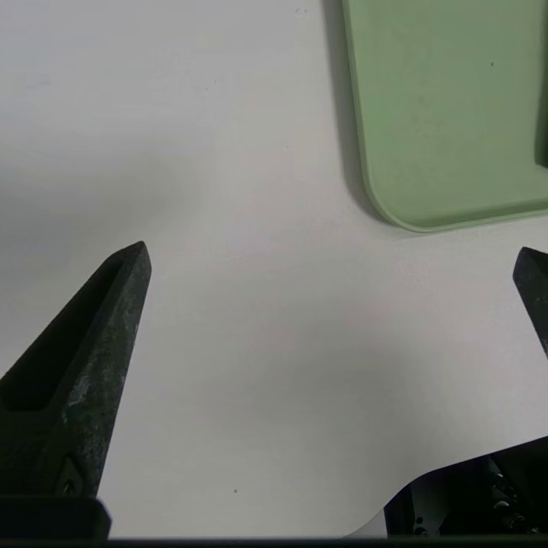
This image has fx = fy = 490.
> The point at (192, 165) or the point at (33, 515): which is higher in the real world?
the point at (33, 515)
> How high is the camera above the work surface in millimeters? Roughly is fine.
around 247mm
